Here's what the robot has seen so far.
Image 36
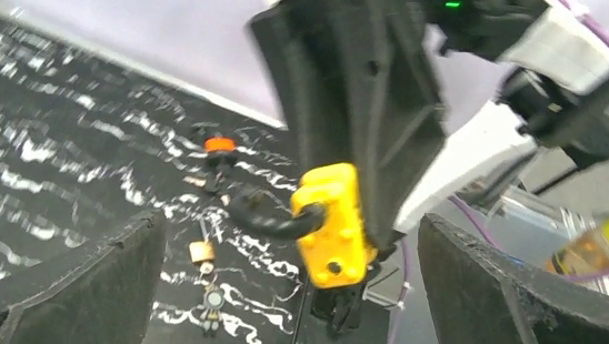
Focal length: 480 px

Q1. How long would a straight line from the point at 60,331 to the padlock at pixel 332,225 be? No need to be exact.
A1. 13 centimetres

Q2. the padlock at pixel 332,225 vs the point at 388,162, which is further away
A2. the point at 388,162

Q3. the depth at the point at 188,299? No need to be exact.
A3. 60 centimetres

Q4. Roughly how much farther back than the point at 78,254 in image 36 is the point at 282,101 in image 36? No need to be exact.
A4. 14 centimetres

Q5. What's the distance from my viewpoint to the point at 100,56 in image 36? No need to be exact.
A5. 82 centimetres

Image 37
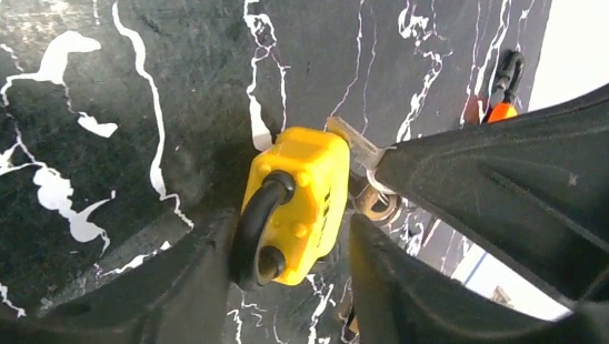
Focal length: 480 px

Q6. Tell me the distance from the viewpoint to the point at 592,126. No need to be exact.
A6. 15 centimetres

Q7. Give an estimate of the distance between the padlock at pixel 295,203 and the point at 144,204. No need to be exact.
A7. 5 centimetres

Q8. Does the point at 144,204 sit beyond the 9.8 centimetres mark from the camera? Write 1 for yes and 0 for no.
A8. 1

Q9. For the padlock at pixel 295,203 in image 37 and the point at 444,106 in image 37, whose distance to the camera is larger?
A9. the point at 444,106 in image 37

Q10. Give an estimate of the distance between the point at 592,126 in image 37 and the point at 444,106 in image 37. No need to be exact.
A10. 16 centimetres

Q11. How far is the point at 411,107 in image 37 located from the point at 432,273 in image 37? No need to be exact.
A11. 19 centimetres

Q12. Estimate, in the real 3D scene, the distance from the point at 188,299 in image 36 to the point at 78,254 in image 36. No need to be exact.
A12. 53 centimetres

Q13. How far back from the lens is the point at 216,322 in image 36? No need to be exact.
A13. 60 centimetres

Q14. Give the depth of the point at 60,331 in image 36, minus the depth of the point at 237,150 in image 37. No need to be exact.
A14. -8 centimetres

